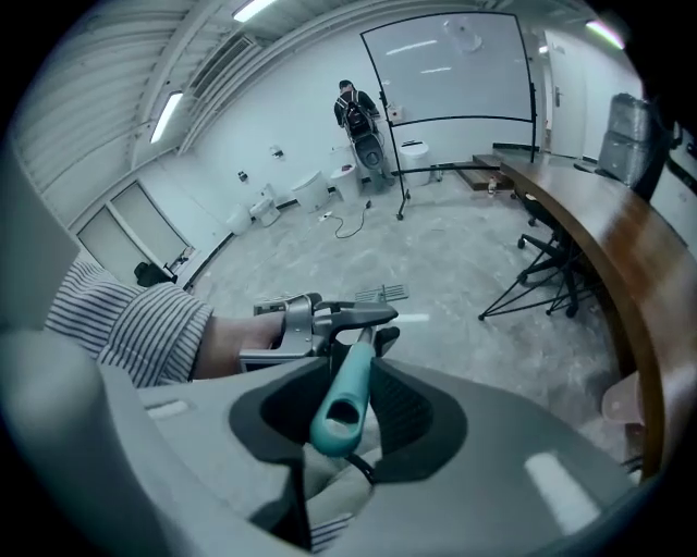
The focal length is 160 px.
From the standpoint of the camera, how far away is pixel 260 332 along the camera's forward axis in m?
0.164

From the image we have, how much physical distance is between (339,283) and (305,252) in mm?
711

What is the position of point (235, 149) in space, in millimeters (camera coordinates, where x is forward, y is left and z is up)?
(2554, 2439, 2734)

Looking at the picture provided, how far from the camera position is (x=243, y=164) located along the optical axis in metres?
2.805

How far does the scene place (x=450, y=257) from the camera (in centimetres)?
107.6

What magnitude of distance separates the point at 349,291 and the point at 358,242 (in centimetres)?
58.3

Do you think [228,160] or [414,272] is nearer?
[414,272]

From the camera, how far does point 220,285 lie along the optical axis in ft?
6.922

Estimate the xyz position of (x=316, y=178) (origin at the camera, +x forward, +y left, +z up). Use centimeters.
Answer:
(243.9, 55.3, 162.0)

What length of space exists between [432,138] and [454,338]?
2828 millimetres

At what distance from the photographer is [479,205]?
1351 millimetres

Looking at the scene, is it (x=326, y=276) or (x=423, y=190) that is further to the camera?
(x=423, y=190)

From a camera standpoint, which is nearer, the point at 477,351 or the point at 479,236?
the point at 477,351

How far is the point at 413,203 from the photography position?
1724 millimetres

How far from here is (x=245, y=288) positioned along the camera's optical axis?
175.1cm

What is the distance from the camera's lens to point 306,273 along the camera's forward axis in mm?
1514

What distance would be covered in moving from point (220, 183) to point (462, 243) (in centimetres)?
501.7
